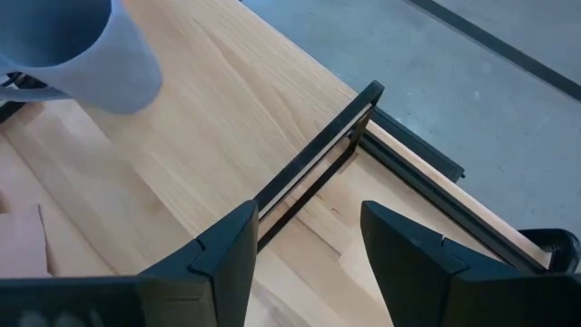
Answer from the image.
Is the mug located at 73,44 leftward or rightward of the gripper? Tell me briefly. -> Left, I think.
How far ahead, along the approach direction, is the mug located at 73,44 from the gripper fingers? Tell me briefly. -> About 175 millimetres, forward only.
